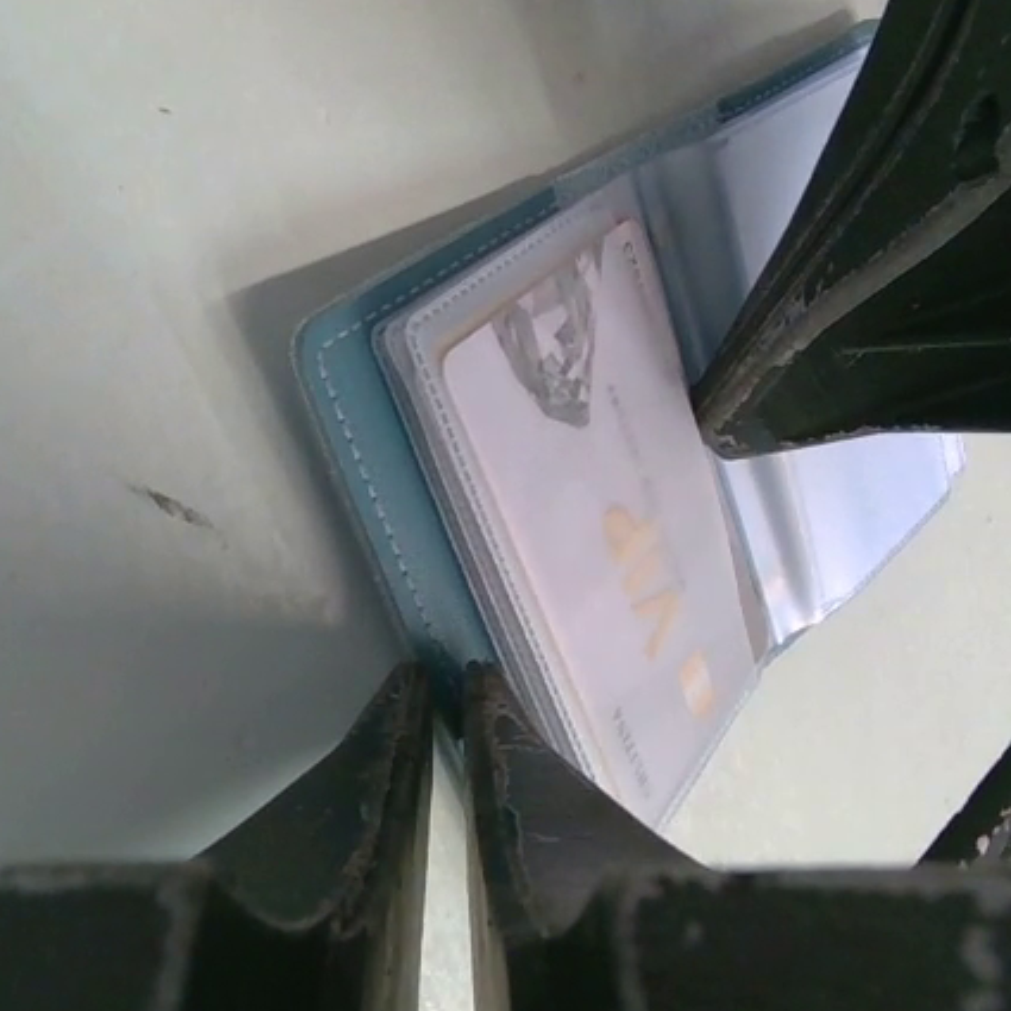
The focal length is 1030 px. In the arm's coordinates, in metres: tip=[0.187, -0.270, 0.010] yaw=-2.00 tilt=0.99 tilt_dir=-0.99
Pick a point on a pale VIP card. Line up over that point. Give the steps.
Pale VIP card: pixel (593, 462)
Spot straight below the gripper: (420, 676)
Error right in the picture: about 0.023 m
Error up in the picture: about 0.032 m
Picture right, in the arm's axes = (cos(yaw), sin(yaw)) = (cos(-2.00), sin(-2.00)) = (-0.416, -0.909)
Picture up, in the arm's axes = (-sin(yaw), cos(yaw)) = (0.909, -0.416)
Move = error right * picture right + error up * picture up = 0.023 * (-0.416, -0.909) + 0.032 * (0.909, -0.416) = (0.020, -0.034) m
Goal = tip + move = (0.187, -0.270) + (0.020, -0.034) = (0.207, -0.304) m
Length of the move = sqrt(0.020^2 + (-0.034)^2) = 0.039 m
Lined up to begin with (within 0.02 m)? 0.039 >= 0.02, so no
